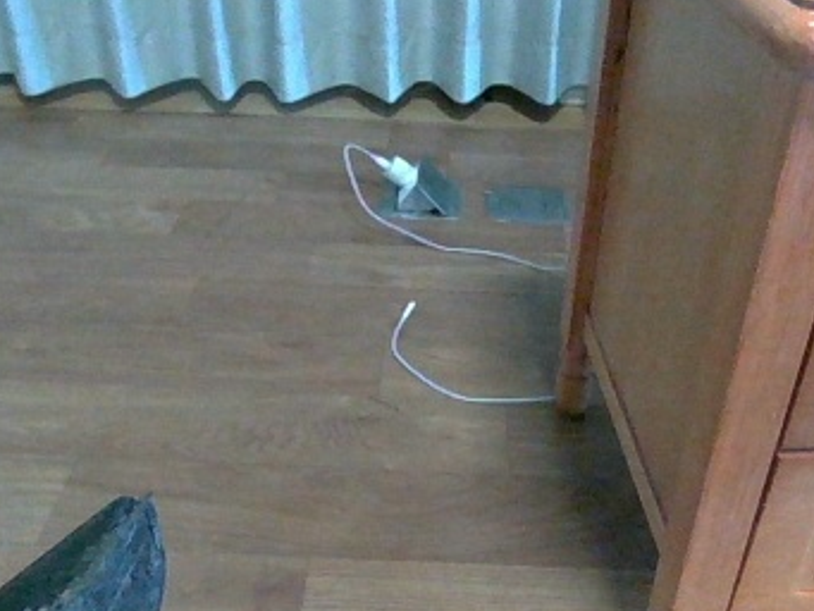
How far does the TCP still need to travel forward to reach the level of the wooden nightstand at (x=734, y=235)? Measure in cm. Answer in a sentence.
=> The forward distance from the fingertips along the gripper's axis to the wooden nightstand at (x=734, y=235) is 37.1 cm.
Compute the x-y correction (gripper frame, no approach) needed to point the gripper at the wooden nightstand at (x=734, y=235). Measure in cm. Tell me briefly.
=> It's 13.9 cm right and 12.4 cm down.
